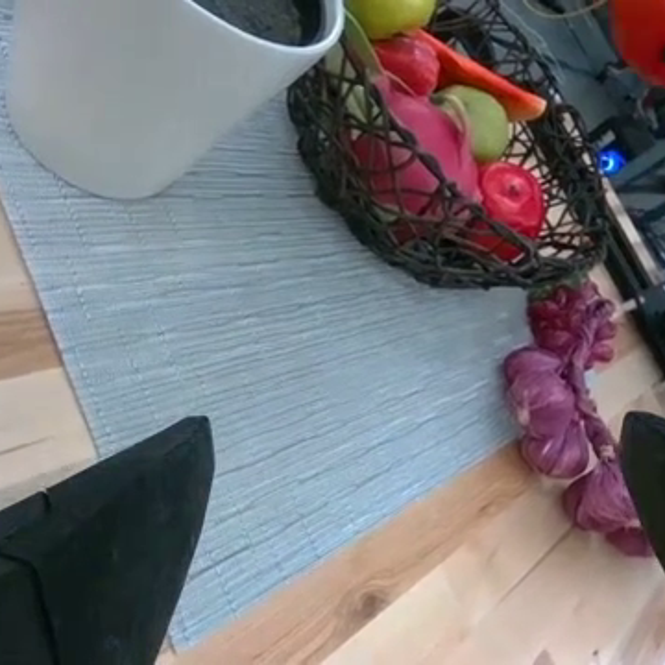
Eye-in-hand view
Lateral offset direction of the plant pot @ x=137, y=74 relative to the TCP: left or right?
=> left
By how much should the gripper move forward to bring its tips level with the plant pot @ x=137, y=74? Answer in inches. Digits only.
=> 6.4
